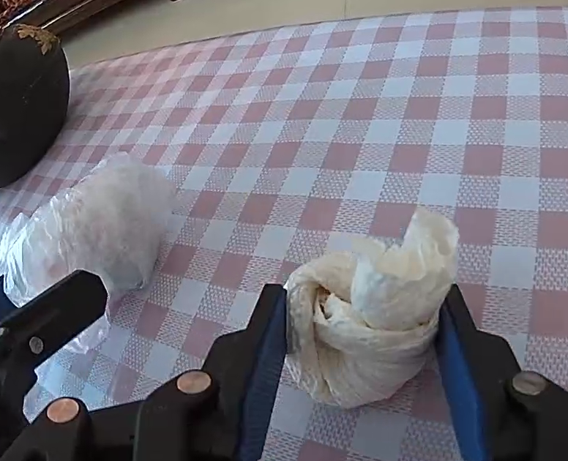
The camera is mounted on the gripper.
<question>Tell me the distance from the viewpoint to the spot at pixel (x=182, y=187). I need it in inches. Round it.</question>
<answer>About 9 in.</answer>
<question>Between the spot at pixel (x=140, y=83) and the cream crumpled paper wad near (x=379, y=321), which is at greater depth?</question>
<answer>The spot at pixel (x=140, y=83).</answer>
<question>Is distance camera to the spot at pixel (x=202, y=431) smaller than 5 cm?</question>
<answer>No.</answer>
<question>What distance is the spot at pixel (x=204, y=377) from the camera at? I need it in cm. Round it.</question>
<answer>About 8 cm.</answer>
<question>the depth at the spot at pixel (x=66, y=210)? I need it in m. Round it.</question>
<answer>About 0.16 m.</answer>
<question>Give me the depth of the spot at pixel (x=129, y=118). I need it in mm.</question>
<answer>About 284 mm.</answer>
